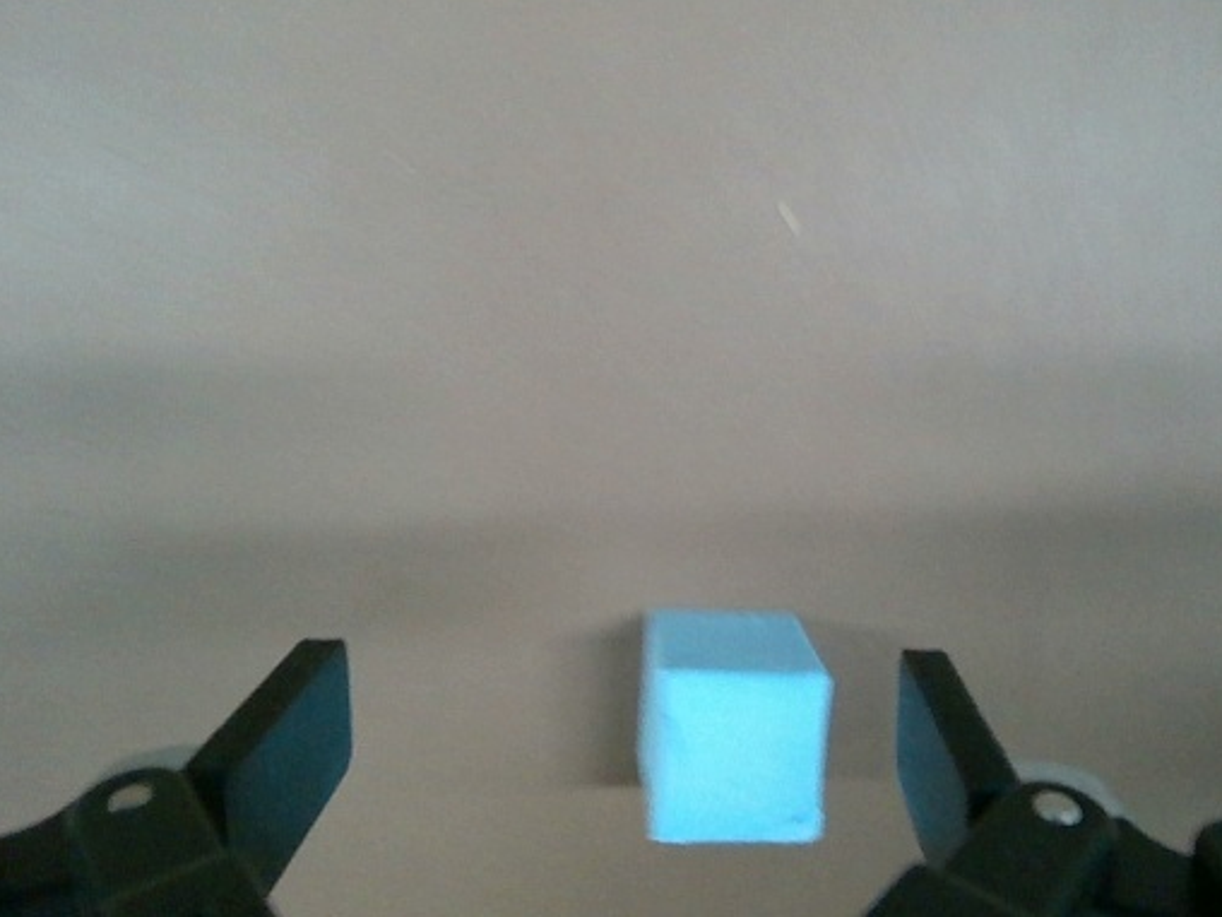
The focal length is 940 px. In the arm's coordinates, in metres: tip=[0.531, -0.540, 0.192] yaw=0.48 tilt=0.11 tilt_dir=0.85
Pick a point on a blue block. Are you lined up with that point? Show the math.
Blue block: at (730, 723)
Spot straight below the gripper: (606, 486)
Offset right in the picture ≈ 0.039 m
Offset up in the picture ≈ -0.070 m
Picture right, in the arm's axes = (cos(yaw), sin(yaw)) = (cos(0.48), sin(0.48)) = (0.887, 0.462)
Picture up, in the arm's axes = (-sin(yaw), cos(yaw)) = (-0.462, 0.887)
Move = offset right · picture right + offset up · picture up = 0.039 · (0.887, 0.462) + (-0.070) · (-0.462, 0.887) = (0.067, -0.044) m
Goal = tip + move = (0.531, -0.540) + (0.067, -0.044) = (0.598, -0.584) m
Length of the move = √(0.067² + (-0.044)²) = 0.080 m
Lined up (within 0.02 m)? 0.080 ≥ 0.02, so no
